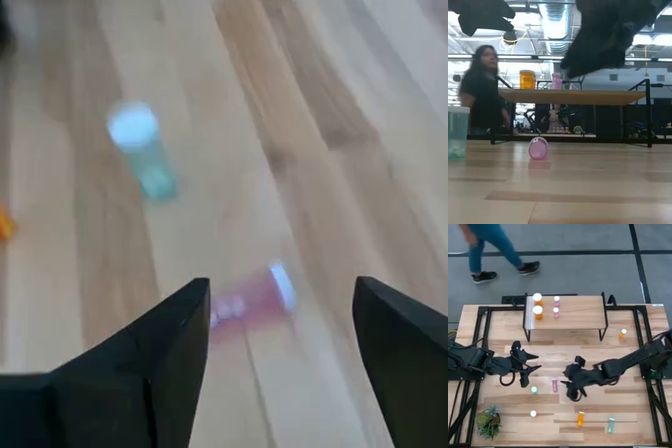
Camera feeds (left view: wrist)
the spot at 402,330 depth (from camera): 8 cm
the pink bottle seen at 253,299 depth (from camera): 23 cm
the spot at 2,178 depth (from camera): 29 cm
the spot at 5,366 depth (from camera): 23 cm
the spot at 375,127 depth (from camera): 28 cm
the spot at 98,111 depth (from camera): 32 cm
